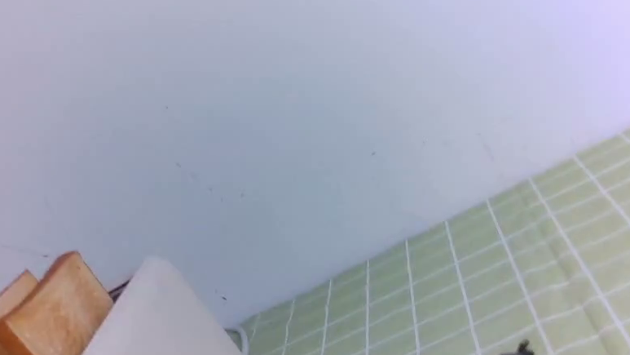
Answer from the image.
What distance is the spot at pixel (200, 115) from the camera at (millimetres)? Maybe 765 millimetres.
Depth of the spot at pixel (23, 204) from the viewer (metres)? 0.809 metres or so.
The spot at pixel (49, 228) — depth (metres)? Its depth is about 0.818 metres.
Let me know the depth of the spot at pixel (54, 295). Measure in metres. About 0.493 metres.
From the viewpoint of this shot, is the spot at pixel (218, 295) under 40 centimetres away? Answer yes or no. no
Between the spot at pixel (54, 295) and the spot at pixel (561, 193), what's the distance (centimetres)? The distance is about 47.2 centimetres.
